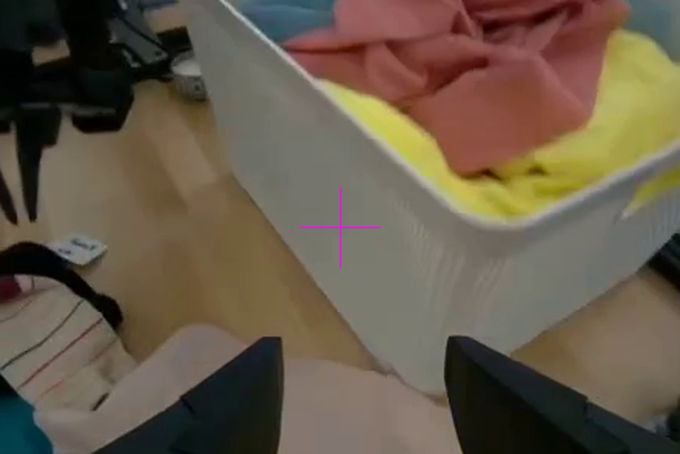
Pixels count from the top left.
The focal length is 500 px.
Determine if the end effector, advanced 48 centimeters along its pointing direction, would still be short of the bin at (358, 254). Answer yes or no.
No.
